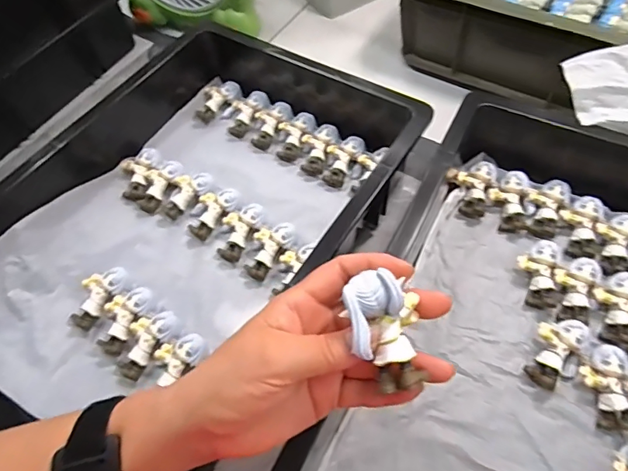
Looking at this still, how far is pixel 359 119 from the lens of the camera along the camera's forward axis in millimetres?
521

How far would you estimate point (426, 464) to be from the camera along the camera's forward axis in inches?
14.42

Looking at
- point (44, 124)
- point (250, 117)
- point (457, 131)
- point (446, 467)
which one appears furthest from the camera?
point (44, 124)

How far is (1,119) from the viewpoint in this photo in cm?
56.7

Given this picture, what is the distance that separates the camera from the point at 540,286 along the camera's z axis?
1.350ft

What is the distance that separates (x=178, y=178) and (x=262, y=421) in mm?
332

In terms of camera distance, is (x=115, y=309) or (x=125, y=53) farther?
(x=125, y=53)

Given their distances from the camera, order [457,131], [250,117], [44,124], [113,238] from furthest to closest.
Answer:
1. [44,124]
2. [250,117]
3. [113,238]
4. [457,131]

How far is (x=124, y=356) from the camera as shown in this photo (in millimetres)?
421

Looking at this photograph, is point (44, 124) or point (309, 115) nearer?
point (309, 115)

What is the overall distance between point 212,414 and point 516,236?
35.0 centimetres

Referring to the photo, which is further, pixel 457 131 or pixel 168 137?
pixel 168 137

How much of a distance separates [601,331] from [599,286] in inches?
1.57

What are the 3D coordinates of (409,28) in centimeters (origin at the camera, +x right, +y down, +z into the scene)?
(11.8, -25.7, 54.9)

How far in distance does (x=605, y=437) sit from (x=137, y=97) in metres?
0.630

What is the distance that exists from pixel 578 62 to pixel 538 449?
1.144 feet

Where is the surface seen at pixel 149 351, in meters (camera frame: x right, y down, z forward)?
(-0.145, 0.101, 0.413)

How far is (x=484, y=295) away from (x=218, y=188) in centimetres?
29.1

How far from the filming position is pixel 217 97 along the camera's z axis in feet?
1.855

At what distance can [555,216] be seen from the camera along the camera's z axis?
44.0 cm

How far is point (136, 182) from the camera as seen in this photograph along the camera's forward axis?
517mm

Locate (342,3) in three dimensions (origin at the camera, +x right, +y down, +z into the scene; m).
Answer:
(0.043, -0.344, 0.658)

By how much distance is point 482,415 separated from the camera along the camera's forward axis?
1.246 ft
